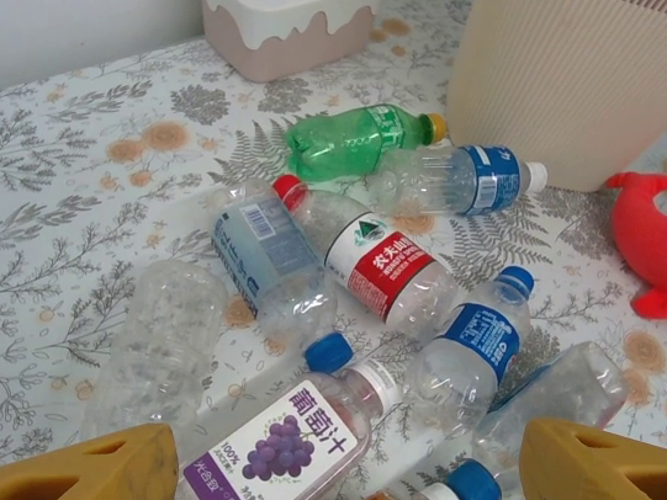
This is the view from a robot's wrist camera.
Query: From the green bottle at [356, 142], how far is the spot at [265, 118]? Give it in metres. Roughly is fine. Digits only.
Result: 0.12
Query: From the blue-label bottle at [467, 179], how far is the grape-label bottle at [276, 462]? Give it in metres. Roughly is fine. Digits only.
Result: 0.29
Query: From the spot at [176, 256], how far is the spot at [334, 297]? Give it in metres. Roughly is fine. Digits only.
Result: 0.14
Query: From the spot at [570, 356], how far is the spot at [197, 306]? Give it in metres. Roughly is fine. Digits only.
Result: 0.27
